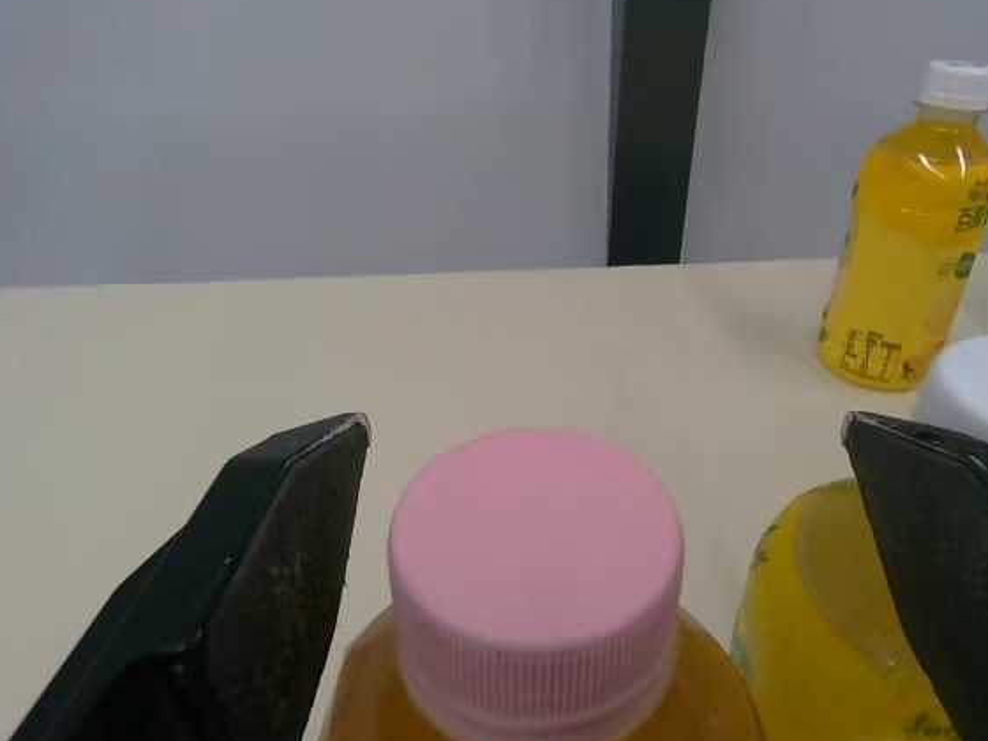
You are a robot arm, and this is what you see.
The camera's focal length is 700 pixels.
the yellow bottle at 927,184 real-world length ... 6.1 inches.
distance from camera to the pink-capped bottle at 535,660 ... 2.5 inches.
